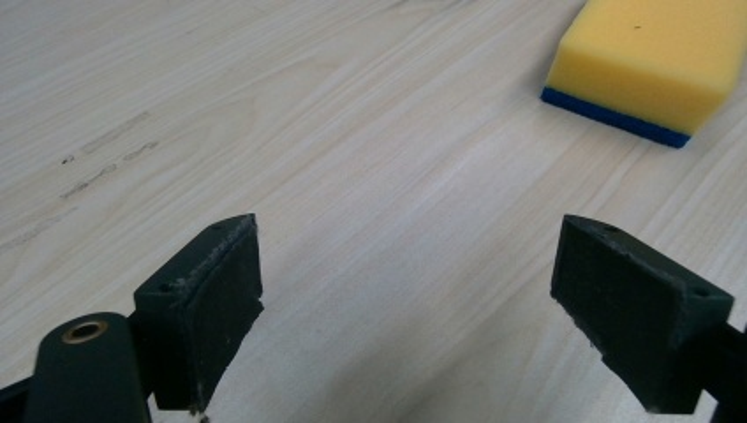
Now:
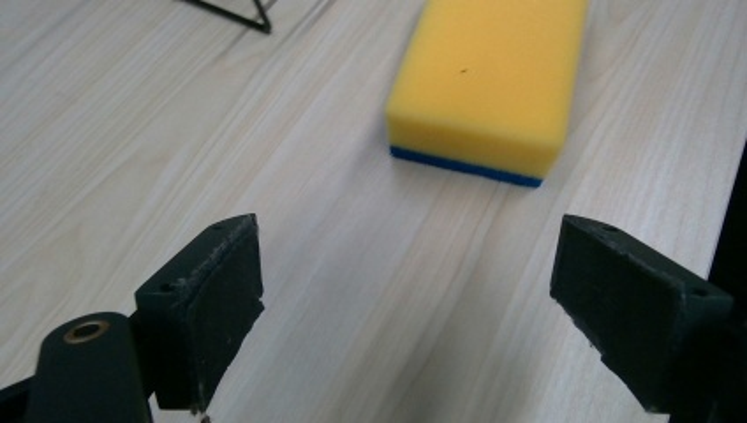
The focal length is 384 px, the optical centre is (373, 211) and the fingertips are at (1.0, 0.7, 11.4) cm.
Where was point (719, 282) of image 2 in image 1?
out of view
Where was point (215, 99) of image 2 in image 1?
[386, 33]
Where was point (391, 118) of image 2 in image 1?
[563, 51]
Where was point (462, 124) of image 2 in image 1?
[631, 63]
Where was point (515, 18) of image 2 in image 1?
out of view
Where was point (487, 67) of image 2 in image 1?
[660, 27]
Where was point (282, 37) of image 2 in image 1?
[452, 2]
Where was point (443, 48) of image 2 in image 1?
[619, 9]
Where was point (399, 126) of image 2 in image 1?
[567, 60]
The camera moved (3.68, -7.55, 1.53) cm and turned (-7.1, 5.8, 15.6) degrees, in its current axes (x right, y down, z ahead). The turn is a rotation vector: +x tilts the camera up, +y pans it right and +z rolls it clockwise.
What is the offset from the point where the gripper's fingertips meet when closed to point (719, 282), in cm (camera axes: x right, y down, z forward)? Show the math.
In image 1: out of view, so can't triangulate
Depth by eye ~ 14.5 cm
Right of the camera = (x - centre x) * depth / focal length = (719 - 373) * 14.5 / 384 = 13.1 cm
Down from the camera = (y - centre y) * depth / focal length = (282 - 211) * 14.5 / 384 = 2.7 cm
From the fingertips = (right, down, depth) - fingertips = (13.1, 2.7, 14.5) - (1.0, 0.7, 11.4) = (12.1, 2.0, 3.1) cm
Would the fingertips close on that exact spot? no
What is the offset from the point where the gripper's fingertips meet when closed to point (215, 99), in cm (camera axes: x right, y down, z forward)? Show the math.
In image 1: (386, 33)
Lens distortion: small
Without the rotation = (386, 33) rotated by (7.1, -5.8, -15.6) degrees = (288, -21)
Shift in y = -21 - 99 = -120 px
Pixels from centre = -21 - 211 = -232 px
Depth = (focal length * move down - pixels from centre * move ahead) / shift = (384 * (-7.55) - (-232) * 1.53) / (-120) = (-2899.2 - (-354.96)) / (-120) = -2544.24 / (-120) = 21.2 cm
Right of the camera = (x - centre x) * depth / focal length = (215 - 373) * 21.2 / 384 = -8.7 cm
Down from the camera = (y - centre y) * depth / focal length = (99 - 211) * 21.2 / 384 = -6.2 cm
From the fingertips = (right, down, depth) - fingertips = (-8.7, -6.2, 21.2) - (1.0, 0.7, 11.4) = (-9.7, -6.9, 9.8) cm
Would the fingertips close on that exact spot? no
